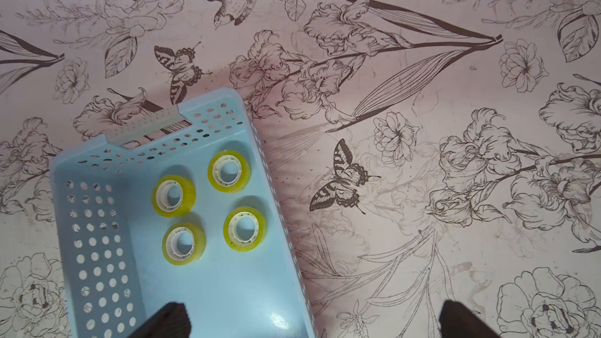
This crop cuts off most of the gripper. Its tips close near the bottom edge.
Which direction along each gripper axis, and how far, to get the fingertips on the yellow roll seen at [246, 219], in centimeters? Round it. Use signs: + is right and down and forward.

(-8, 12, 21)

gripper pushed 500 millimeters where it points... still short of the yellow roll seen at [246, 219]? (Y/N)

N

